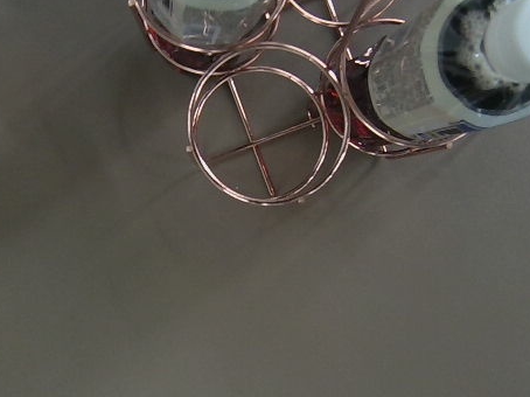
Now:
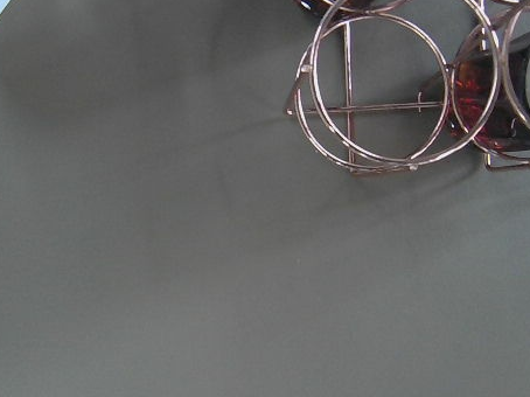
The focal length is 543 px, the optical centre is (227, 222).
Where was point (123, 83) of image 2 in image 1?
[53, 182]
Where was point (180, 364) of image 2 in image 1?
out of view
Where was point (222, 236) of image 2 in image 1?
[179, 285]
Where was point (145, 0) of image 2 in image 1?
[50, 105]
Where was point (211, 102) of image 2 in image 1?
[134, 174]
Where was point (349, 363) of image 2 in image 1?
[322, 358]
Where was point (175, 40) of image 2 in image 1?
[86, 131]
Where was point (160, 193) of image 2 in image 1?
[115, 265]
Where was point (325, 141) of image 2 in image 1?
[241, 177]
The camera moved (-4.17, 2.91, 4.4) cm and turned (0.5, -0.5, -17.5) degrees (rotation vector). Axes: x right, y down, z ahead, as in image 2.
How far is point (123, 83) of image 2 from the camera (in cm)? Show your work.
Match in image 1: (53, 182)
Lens distortion: small
Corrected for the turn = (53, 182) rotated by (-0.5, 0.5, 17.5) degrees = (78, 137)
Disparity in y = 137 - 83 = 54 px
Pixels from centre = 137 - 222 = -85 px
Depth = (focal length * move down - pixels from centre * move ahead) / disparity = (543 * 2.91 - (-85) * 4.4) / 54 = (1580.13 - (-374)) / 54 = 1954.13 / 54 = 36.2 cm
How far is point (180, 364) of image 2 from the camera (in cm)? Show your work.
Match in image 1: out of view, so can't triangulate
Depth by eye: about 36.5 cm
